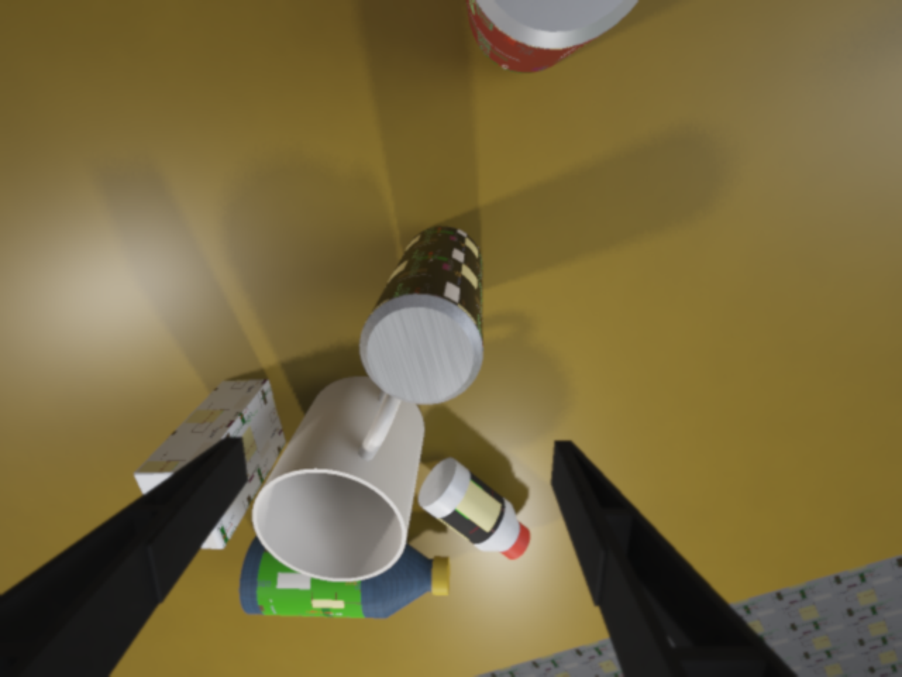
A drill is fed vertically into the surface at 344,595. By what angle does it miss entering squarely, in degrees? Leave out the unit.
22

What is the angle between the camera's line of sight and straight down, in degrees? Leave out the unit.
26

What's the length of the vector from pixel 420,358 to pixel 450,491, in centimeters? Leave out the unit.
19.0

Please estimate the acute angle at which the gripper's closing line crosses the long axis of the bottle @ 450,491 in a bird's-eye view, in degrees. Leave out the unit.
42

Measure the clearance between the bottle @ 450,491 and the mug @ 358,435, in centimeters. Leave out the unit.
2.0

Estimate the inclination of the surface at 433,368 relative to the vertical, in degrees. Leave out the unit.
90

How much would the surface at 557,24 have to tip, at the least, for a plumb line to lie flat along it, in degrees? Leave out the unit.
89

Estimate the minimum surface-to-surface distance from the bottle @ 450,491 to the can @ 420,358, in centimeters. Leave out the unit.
13.0

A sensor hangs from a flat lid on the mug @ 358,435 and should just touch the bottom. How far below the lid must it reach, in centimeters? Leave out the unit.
9.9

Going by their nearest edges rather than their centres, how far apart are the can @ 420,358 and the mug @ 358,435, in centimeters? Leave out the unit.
3.6

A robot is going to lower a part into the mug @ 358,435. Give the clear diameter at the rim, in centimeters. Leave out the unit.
9.0

